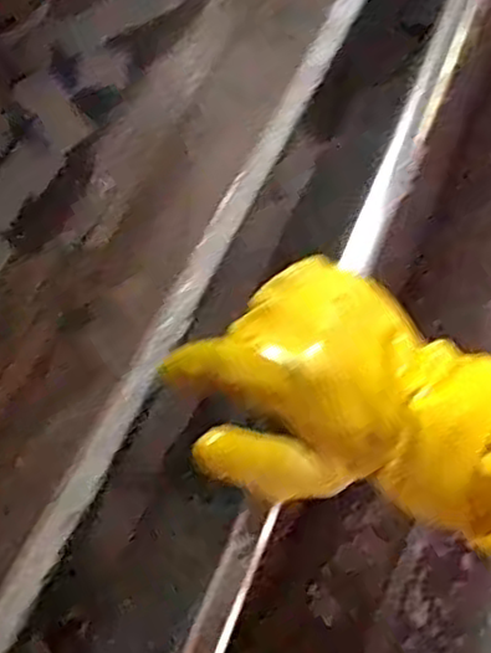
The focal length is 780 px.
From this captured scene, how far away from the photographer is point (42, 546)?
0.46 meters

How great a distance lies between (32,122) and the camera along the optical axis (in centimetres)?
66.4

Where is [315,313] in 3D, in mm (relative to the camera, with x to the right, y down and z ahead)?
(34, -7, 383)

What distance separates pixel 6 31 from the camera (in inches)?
25.46

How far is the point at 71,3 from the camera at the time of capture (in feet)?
2.25

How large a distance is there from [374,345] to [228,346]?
7.3 centimetres

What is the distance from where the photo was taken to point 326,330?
377 millimetres

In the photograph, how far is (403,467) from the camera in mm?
370

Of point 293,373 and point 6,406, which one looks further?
point 6,406

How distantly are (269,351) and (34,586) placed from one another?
20.6 cm

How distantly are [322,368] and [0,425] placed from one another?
35.9cm

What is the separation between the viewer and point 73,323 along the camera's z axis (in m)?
0.67

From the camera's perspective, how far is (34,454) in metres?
0.64

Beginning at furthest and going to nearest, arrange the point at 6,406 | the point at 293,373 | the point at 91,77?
the point at 91,77, the point at 6,406, the point at 293,373

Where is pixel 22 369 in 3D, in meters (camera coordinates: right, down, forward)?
(-0.186, 0.035, 0.648)

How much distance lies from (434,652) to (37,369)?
749mm

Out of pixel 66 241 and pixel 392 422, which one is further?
pixel 66 241

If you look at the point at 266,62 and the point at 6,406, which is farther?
the point at 266,62

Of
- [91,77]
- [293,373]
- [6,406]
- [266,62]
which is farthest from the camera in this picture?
[266,62]

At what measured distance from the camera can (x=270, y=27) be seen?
0.78 meters

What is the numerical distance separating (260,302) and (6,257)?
1.095 ft

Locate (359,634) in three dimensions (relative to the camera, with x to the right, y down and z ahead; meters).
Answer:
(0.154, 0.415, 1.104)

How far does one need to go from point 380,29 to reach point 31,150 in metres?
0.71
